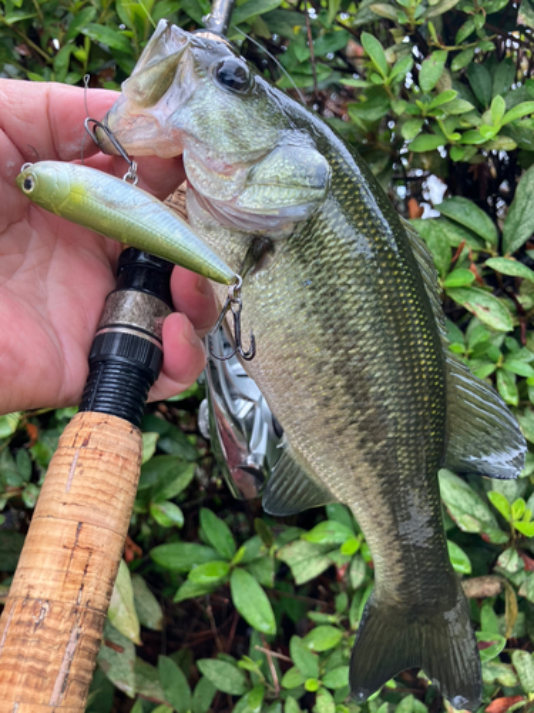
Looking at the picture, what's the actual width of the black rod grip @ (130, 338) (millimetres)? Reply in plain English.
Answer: The true width of the black rod grip @ (130, 338) is 24 mm.
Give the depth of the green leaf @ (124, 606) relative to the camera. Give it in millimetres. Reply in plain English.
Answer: The green leaf @ (124, 606) sits 289 mm from the camera.
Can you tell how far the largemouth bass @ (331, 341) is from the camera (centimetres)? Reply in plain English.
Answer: The largemouth bass @ (331, 341) is at a depth of 24.2 cm.
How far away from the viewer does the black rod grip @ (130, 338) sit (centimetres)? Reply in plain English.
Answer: The black rod grip @ (130, 338) has a depth from the camera of 24.1 cm.
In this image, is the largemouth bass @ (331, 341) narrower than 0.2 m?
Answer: Yes.
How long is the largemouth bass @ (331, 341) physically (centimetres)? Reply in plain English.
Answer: Tip to tip, the largemouth bass @ (331, 341) measures about 27.6 cm.
